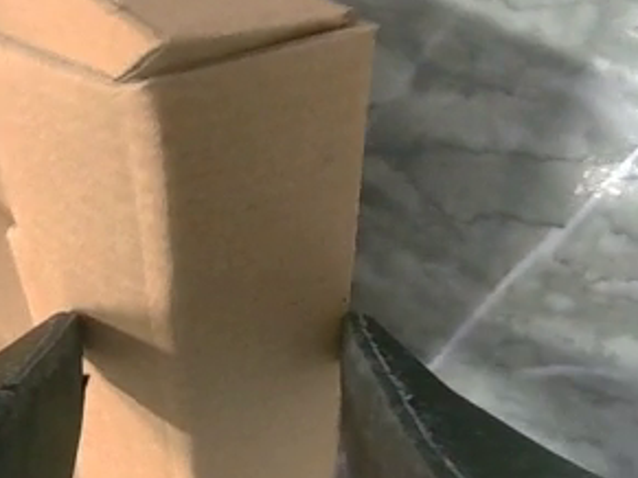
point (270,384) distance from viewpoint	145 millimeters
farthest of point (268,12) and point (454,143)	point (454,143)
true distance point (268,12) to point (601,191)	64 millimeters
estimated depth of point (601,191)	141 millimeters
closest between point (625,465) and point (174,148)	point (174,148)
